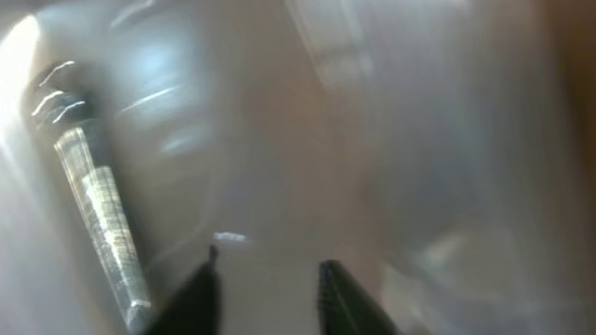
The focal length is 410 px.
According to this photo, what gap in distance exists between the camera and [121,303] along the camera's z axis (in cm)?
21.1

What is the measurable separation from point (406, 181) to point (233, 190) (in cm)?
9.1

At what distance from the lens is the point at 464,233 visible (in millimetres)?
229

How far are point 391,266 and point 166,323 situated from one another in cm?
17.7

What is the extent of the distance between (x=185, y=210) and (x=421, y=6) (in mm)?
157

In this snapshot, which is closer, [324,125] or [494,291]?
[324,125]

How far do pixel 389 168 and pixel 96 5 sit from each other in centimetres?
16.6

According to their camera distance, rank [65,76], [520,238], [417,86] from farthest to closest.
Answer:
[520,238]
[417,86]
[65,76]

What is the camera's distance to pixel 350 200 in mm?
216

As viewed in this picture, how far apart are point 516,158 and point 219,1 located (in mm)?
175

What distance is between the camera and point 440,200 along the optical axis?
0.734 ft

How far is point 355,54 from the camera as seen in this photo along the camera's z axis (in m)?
0.203

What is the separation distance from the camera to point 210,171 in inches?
8.02

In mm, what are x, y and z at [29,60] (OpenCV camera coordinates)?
(-130, -51, 183)

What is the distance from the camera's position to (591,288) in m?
0.245

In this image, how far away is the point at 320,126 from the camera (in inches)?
8.14

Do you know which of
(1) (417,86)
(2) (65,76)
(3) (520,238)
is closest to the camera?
(2) (65,76)

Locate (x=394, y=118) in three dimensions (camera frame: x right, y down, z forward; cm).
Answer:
(4.9, -2.6, 21.2)

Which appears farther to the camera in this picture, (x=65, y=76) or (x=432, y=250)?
(x=432, y=250)

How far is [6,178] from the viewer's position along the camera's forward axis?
0.628 ft

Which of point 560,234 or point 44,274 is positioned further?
point 560,234

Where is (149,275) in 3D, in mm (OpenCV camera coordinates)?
(-78, 56, 210)

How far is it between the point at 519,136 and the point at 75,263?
9.52 inches
